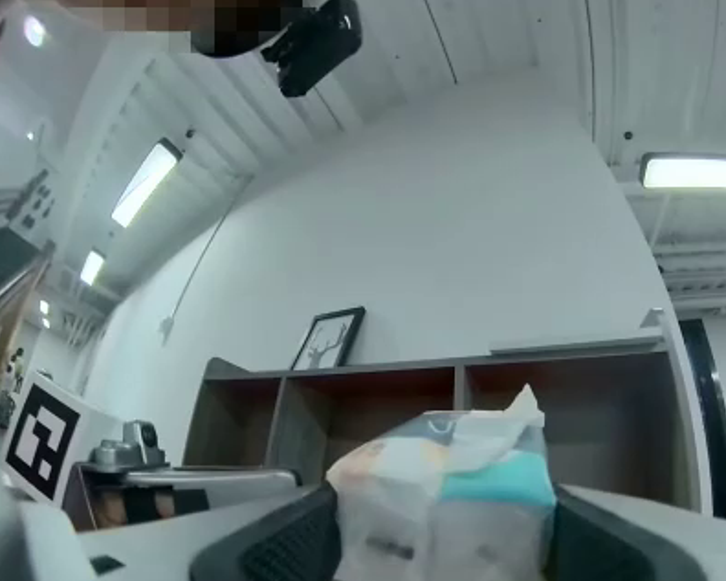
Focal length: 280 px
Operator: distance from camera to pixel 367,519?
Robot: 6.8cm.
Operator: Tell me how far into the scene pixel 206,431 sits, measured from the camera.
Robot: 60.0cm.
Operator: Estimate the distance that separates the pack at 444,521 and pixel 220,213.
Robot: 248.3cm.
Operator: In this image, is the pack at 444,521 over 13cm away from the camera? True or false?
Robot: False.
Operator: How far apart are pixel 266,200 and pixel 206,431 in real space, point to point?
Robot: 134.0cm.
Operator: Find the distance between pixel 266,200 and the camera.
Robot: 163.8cm.
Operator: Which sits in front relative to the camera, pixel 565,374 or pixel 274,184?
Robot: Pixel 565,374.
